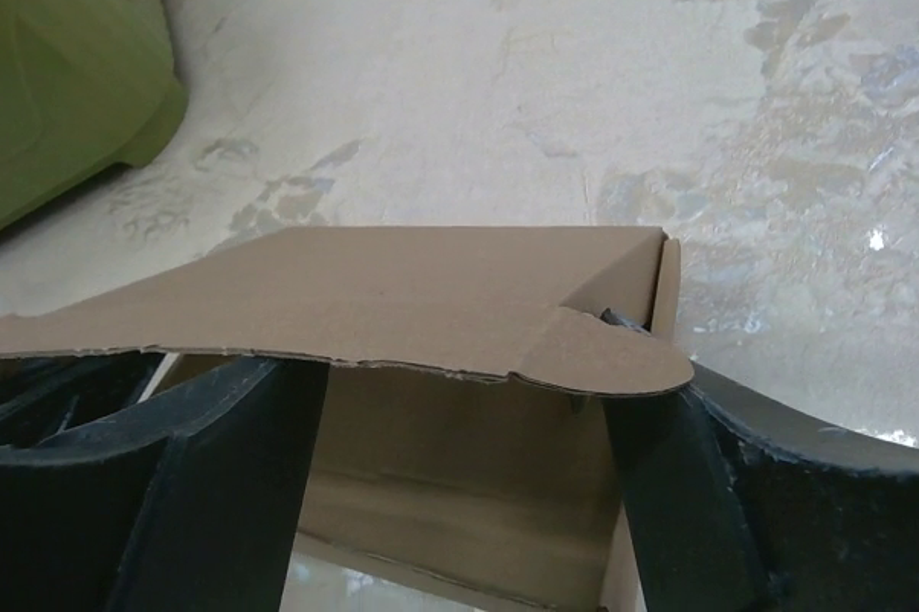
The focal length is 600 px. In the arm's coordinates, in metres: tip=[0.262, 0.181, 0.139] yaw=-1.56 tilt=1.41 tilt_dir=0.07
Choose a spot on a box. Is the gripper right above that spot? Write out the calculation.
Box: at (463, 481)
Spot straight below the gripper: (555, 436)
Offset right in the image ≈ -0.040 m
Offset up in the image ≈ -0.016 m
Image right, in the arm's axes = (cos(yaw), sin(yaw)) = (cos(-1.56), sin(-1.56)) = (0.011, -1.000)
Image up, in the arm's axes = (-sin(yaw), cos(yaw)) = (1.000, 0.011)
Move = offset right × image right + offset up × image up = -0.040 × (0.011, -1.000) + (-0.016) × (1.000, 0.011) = (-0.016, 0.040) m
Goal = tip + move = (0.262, 0.181) + (-0.016, 0.040) = (0.246, 0.221) m
Distance to move = √((-0.016)² + 0.040²) = 0.043 m
Lined up (within 0.02 m)? 0.043 ≥ 0.02, so no
